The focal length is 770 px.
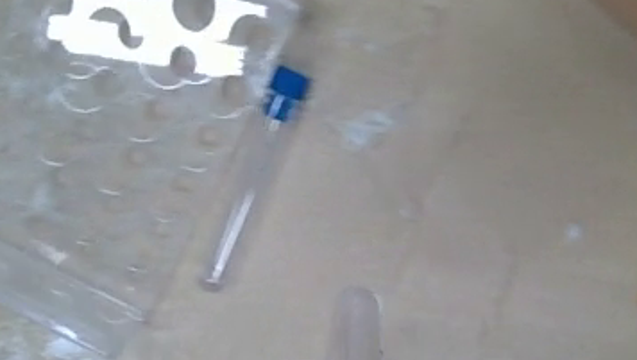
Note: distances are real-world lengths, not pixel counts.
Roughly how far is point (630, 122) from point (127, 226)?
188 millimetres

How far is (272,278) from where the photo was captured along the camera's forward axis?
28.8cm

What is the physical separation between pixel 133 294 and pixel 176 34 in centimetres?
9.5

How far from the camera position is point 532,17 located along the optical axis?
27.1cm

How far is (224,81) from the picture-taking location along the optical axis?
0.277 metres

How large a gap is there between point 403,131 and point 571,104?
6.2cm

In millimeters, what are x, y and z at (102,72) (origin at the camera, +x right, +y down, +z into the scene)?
(-73, -36, 277)

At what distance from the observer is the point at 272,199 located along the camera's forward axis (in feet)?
0.929

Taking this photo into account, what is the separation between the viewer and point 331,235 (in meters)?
0.285

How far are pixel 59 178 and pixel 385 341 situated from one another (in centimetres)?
13.2

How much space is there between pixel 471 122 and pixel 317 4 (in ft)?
0.223

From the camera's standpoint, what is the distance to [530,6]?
271 mm

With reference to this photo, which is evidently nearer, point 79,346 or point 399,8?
point 399,8

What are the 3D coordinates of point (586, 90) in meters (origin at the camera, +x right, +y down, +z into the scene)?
(0.097, -0.032, 0.275)

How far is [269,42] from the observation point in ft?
0.900

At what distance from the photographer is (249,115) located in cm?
27.8

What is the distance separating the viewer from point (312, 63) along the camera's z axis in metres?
0.276

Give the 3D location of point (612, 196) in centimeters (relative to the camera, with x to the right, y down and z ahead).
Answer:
(11.1, 0.6, 28.0)

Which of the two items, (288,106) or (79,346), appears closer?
(288,106)

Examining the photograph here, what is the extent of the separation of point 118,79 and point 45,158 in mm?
39
